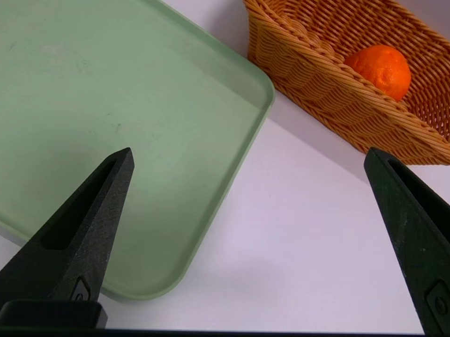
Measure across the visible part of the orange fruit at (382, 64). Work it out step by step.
Actual span: about 6.3 cm
Edges: (361, 49), (410, 85)
Span in the image = sqrt((410 - 361)^2 + (85 - 49)^2) = 61 px
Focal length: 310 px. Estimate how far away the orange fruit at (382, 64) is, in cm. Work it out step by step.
Distance from the camera = focal length * actual span / span in the image = 310 * 6.3 / 61 = 32.0 cm
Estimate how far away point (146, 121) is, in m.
0.27
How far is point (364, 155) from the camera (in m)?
0.36
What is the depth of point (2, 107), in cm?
23.2
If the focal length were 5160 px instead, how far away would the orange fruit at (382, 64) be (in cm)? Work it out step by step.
Distance from the camera = focal length * actual span / span in the image = 5160 * 6.3 / 61 = 532.9 cm
